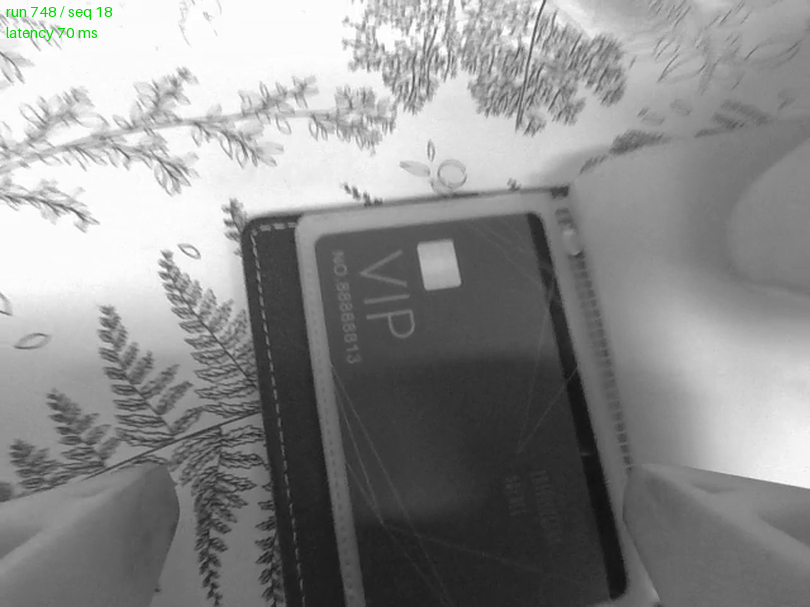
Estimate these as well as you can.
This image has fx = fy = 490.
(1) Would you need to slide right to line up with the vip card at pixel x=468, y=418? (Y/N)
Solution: Y
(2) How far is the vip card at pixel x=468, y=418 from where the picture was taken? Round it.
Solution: Relative to the camera, the vip card at pixel x=468, y=418 sits at a depth of 10 centimeters.
